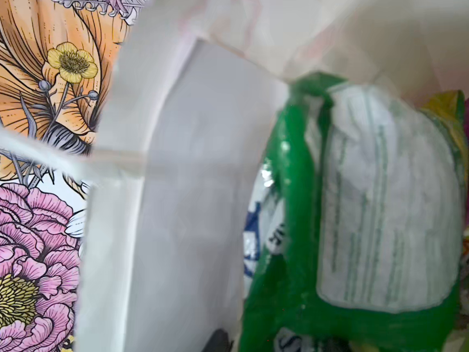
camera-to-green packet located at [355, 228] distance (meters): 0.08
in-plane offset from the gripper's centerline to the green packet located at [355, 228] (meters): right by 0.02, up by 0.04
